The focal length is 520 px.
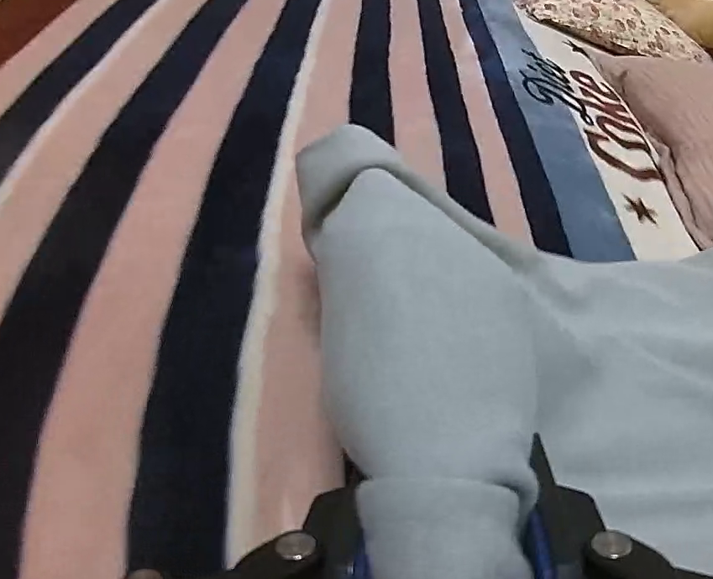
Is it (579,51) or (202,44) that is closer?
(202,44)

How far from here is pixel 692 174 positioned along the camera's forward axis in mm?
426

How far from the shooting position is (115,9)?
0.337m

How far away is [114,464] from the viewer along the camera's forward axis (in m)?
0.153

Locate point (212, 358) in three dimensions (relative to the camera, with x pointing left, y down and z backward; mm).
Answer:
(56, 26, -191)

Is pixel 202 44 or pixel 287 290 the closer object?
pixel 287 290

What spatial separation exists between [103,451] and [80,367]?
34 mm

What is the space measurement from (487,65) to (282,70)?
0.240m

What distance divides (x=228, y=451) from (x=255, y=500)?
0.020 meters

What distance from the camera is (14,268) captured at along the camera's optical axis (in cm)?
18.2

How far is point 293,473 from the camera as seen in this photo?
0.173 m

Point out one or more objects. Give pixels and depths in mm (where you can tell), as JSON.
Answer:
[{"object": "pants", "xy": [590, 371]}, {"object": "striped blanket", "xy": [136, 186], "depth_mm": 233}]

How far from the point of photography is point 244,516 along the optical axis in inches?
6.20

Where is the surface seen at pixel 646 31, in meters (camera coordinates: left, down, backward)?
(-0.459, -0.444, -0.681)

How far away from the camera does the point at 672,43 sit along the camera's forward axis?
688 mm

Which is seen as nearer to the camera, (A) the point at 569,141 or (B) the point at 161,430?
(B) the point at 161,430

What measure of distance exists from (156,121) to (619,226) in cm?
34.1

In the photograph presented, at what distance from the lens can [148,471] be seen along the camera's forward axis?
0.156m
